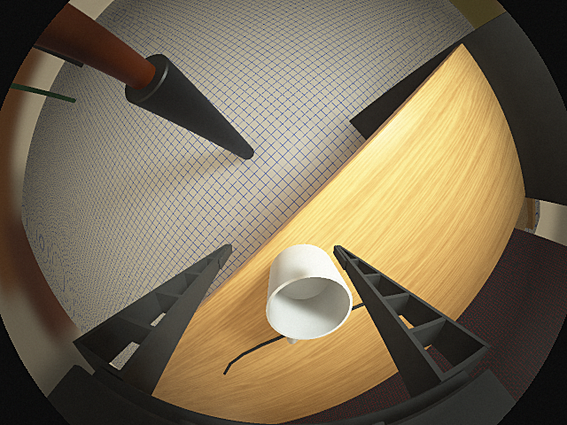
Depth-wise, how much farther is the spot at column 280, row 221 than the spot at column 340, row 373 in inches?
=> 35.1 inches
I want to know how far the spot at column 425, row 267 is from the camera. Answer in inches.
=> 10.0 inches
the depth at the mug at column 306, row 297 in inches?
=> 9.9 inches
How far off is the spot at column 78, row 251 from whoever took this picture in inches?
=> 48.0 inches
Estimate the distance between the camera and the spot at column 81, row 222. Answer in inches.
=> 45.8 inches
Is the separation between the spot at column 298, row 80 and the camera under 70 inches? (Y/N)
=> Y
